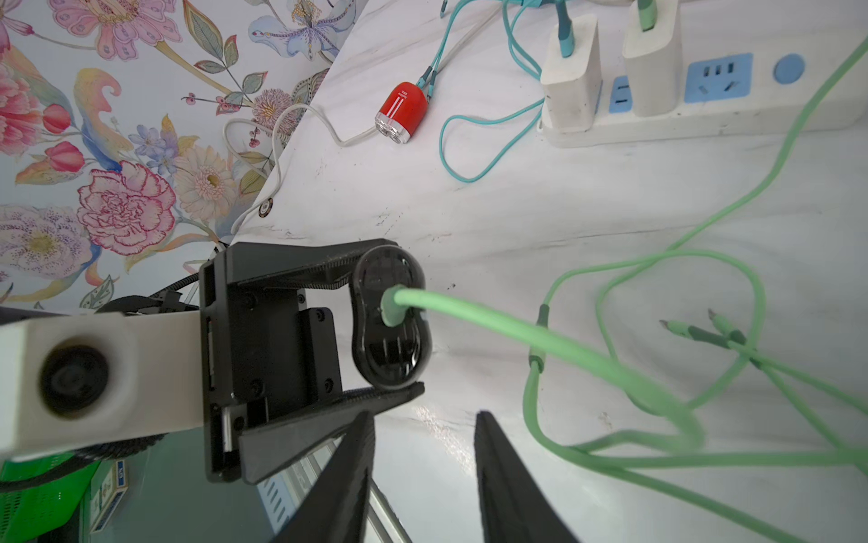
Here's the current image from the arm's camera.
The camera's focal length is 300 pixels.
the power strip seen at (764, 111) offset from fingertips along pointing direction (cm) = 15.8
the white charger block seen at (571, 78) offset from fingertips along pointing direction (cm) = 18.4
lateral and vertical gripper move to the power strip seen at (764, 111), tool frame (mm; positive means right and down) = (222, -80)
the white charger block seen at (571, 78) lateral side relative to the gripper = right
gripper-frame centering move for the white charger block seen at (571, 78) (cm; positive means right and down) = (10.2, -9.9)
